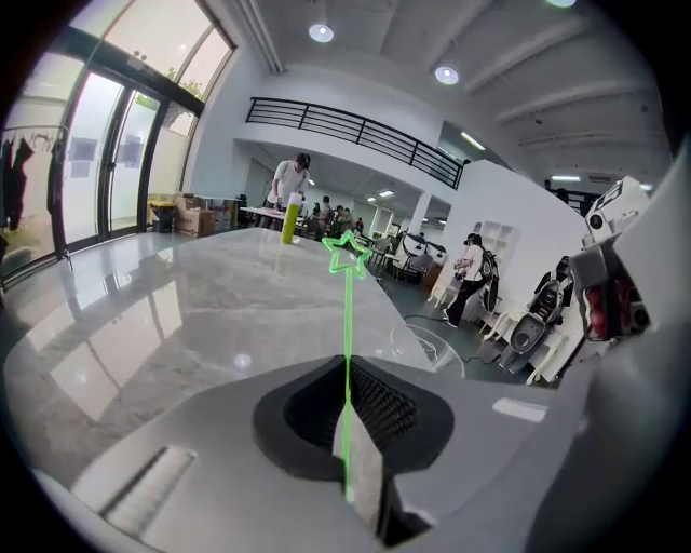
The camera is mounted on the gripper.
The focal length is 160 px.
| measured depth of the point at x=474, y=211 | 3.0 meters |
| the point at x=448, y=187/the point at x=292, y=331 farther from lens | the point at x=448, y=187 |
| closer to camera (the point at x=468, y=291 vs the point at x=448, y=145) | the point at x=468, y=291 |
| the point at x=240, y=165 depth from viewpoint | 3.7 meters |
